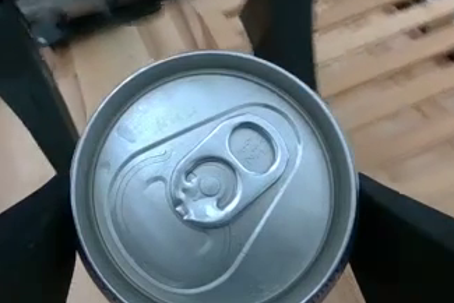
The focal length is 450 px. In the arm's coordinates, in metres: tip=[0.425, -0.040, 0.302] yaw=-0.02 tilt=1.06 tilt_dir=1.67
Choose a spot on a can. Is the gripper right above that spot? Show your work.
Can: pixel (214, 179)
Going straight down, the gripper lands at: (215, 190)
Offset right in the picture: about 0.001 m
Offset up in the picture: about -0.008 m (measured parallel to the ground, though from here the point appears above the landing spot)
Picture right, in the arm's axes = (cos(yaw), sin(yaw)) = (cos(-0.02), sin(-0.02)) = (1.000, -0.020)
Picture up, in the arm's axes = (-sin(yaw), cos(yaw)) = (0.020, 1.000)
Move = offset right * picture right + offset up * picture up = 0.001 * (1.000, -0.020) + (-0.008) * (0.020, 1.000) = (0.001, -0.008) m
Goal = tip + move = (0.425, -0.040) + (0.001, -0.008) = (0.426, -0.048) m
Length of the move = sqrt(0.001^2 + (-0.008)^2) = 0.008 m
Lined up (within 0.02 m)? 0.008 < 0.02, so yes
